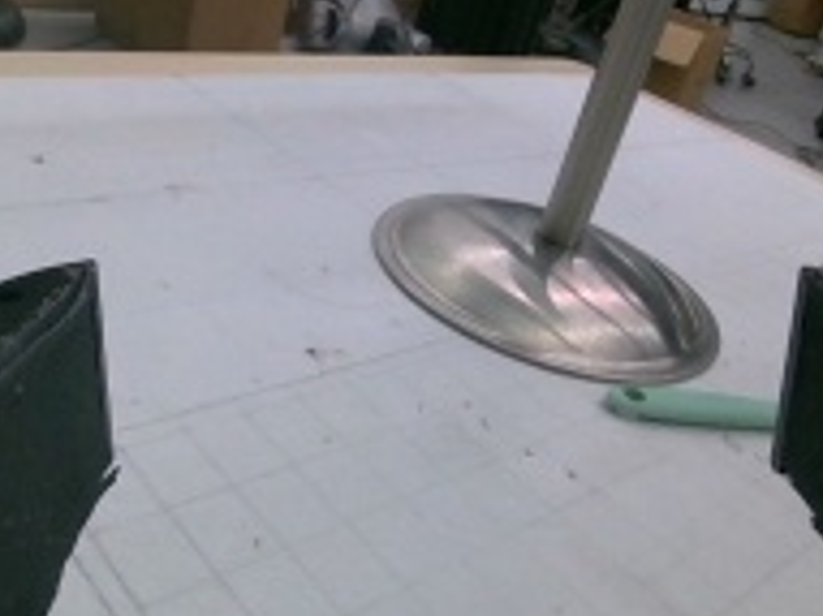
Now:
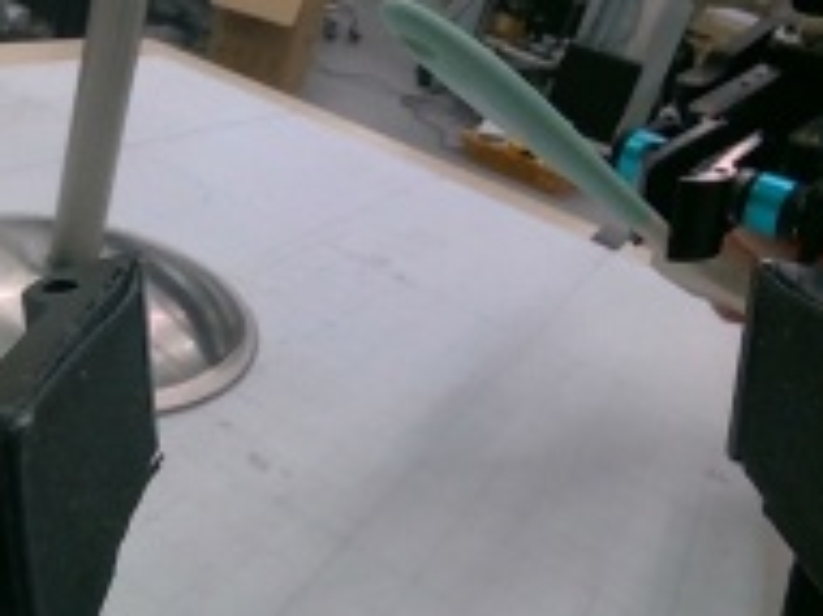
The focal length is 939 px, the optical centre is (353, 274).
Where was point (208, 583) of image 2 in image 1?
[697, 534]
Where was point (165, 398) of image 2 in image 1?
[641, 371]
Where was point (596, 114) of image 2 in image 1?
out of view
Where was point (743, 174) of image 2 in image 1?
out of view
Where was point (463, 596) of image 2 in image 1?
out of view
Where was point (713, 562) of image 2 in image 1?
out of view
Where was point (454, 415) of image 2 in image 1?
out of view
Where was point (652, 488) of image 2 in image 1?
out of view
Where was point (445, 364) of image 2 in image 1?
out of view
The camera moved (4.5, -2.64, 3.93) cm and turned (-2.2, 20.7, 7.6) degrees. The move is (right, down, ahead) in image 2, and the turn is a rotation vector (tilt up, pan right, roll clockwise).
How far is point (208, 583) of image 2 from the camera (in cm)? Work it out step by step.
Match in image 1: (697, 534)
Lens distortion: small
Without the rotation = (697, 534) rotated by (2.2, -20.7, -7.6) degrees = (369, 457)
Parallax in x = 369 - 208 = 161 px
Pixels from centre = 369 - 353 = 16 px
Depth = (focal length * move right - pixels from centre * move ahead) / parallax = (939 * 4.5 - 16 * 3.93) / 161 = (4225.5 - 62.88) / 161 = 4162.62 / 161 = 25.9 cm
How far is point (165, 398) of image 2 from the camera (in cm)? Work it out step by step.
Match in image 1: (641, 371)
Lens distortion: small
Without the rotation = (641, 371) rotated by (2.2, -20.7, -7.6) degrees = (301, 316)
Parallax in x = 301 - 165 = 136 px
Pixels from centre = 301 - 353 = -52 px
Depth = (focal length * move right - pixels from centre * move ahead) / parallax = (939 * 4.5 - (-52) * 3.93) / 136 = (4225.5 - (-204.36)) / 136 = 4429.86 / 136 = 32.6 cm
